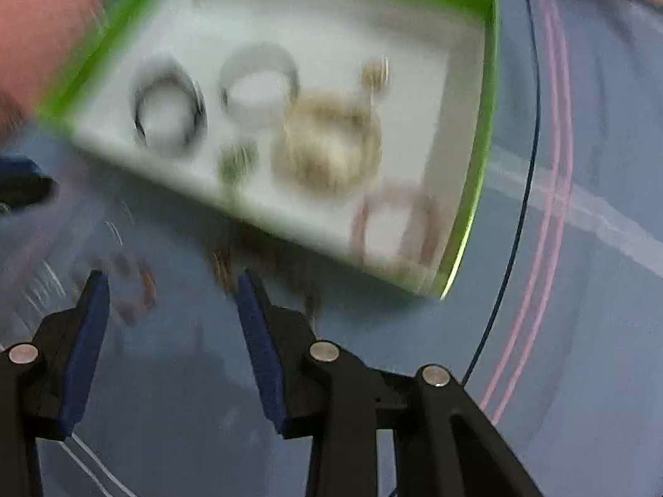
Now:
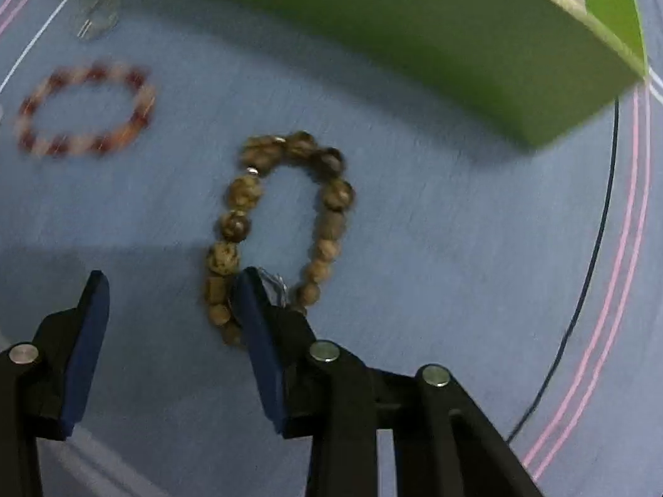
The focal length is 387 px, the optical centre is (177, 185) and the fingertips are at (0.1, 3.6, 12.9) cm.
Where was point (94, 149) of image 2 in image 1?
[123, 316]
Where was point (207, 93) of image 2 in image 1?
[193, 285]
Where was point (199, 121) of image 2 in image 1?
[185, 301]
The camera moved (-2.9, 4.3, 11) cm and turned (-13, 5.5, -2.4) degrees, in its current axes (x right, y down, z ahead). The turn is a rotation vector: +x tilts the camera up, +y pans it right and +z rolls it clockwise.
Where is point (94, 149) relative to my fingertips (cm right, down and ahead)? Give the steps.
In image 1: (123, 316)
Lens distortion: too large to triangulate
Depth ≈ 15.6 cm
Right of the camera = (x - centre x) * depth / focal length = (94 - 177) * 15.6 / 387 = -3.3 cm
Down from the camera = (y - centre y) * depth / focal length = (149 - 185) * 15.6 / 387 = -1.5 cm
From the fingertips = (right, down, depth) - fingertips = (-3.3, -1.5, 15.6) - (0.1, 3.6, 12.9) = (-3.4, -5.1, 2.7) cm
Would closing now pinch that exact spot? no
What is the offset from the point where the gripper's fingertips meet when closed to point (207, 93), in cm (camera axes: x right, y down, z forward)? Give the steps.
In image 1: (193, 285)
Lens distortion: small
Corrected for the turn = (193, 285) rotated by (13, -5.5, 2.4) degrees = (153, 195)
Disparity in y = 195 - 93 = 102 px
Pixels from centre = 195 - 185 = 10 px
Depth = (focal length * move down - pixels from centre * move ahead) / disparity = (387 * 4.3 - 10 * 11) / 102 = (1664.1 - 110) / 102 = 1554.1 / 102 = 15.2 cm
Right of the camera = (x - centre x) * depth / focal length = (207 - 177) * 15.2 / 387 = 1.2 cm
Down from the camera = (y - centre y) * depth / focal length = (93 - 185) * 15.2 / 387 = -3.6 cm
From the fingertips = (right, down, depth) - fingertips = (1.2, -3.6, 15.2) - (0.1, 3.6, 12.9) = (1.1, -7.2, 2.3) cm
Would closing now pinch that exact spot? no
